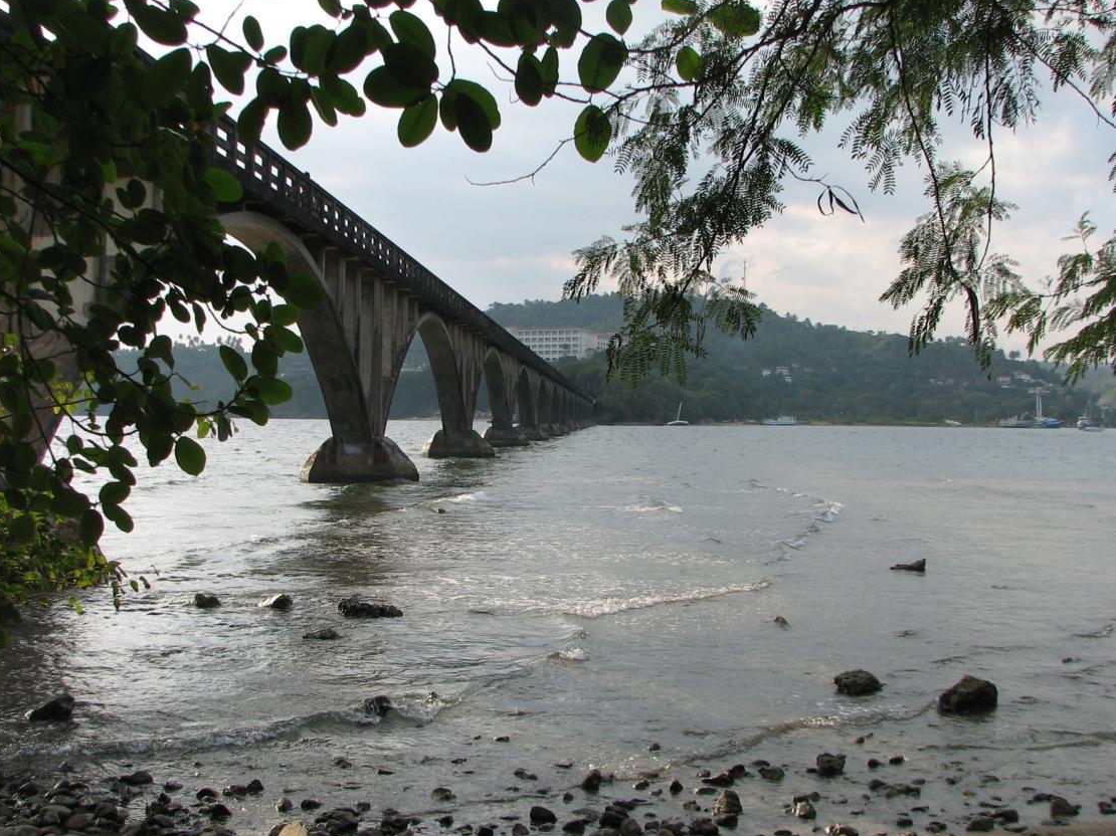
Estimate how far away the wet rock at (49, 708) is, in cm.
646.9
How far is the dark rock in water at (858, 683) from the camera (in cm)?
776.6
